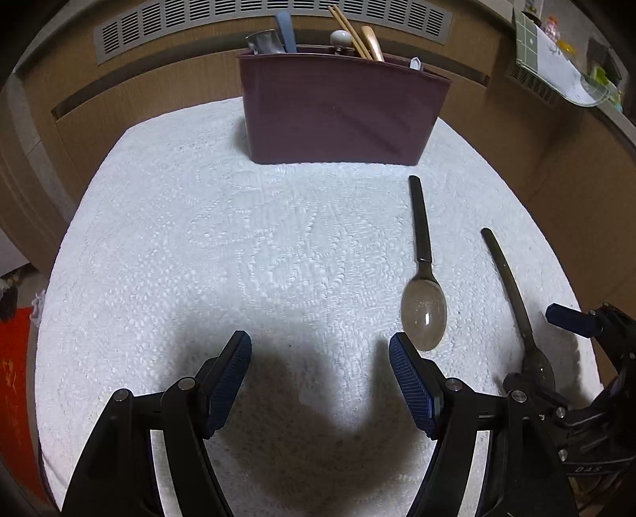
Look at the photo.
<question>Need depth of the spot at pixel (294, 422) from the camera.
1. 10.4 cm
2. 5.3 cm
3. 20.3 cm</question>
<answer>1</answer>
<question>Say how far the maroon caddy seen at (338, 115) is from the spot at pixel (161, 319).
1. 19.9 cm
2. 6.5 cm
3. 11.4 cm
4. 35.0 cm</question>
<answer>1</answer>
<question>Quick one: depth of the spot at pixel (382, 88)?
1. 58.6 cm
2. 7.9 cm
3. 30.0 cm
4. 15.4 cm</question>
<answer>4</answer>
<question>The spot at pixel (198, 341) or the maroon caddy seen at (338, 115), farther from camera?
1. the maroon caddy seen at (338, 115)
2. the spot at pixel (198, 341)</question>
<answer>1</answer>
